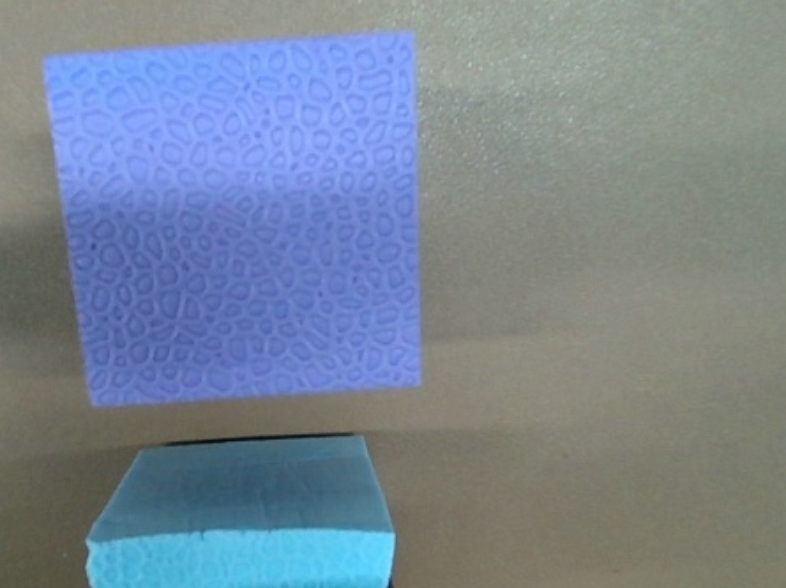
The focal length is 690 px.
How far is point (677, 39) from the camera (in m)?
0.162
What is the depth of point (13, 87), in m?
0.165
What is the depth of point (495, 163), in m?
0.169
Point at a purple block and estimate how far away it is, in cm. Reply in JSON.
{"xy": [241, 179], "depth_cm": 10.8}
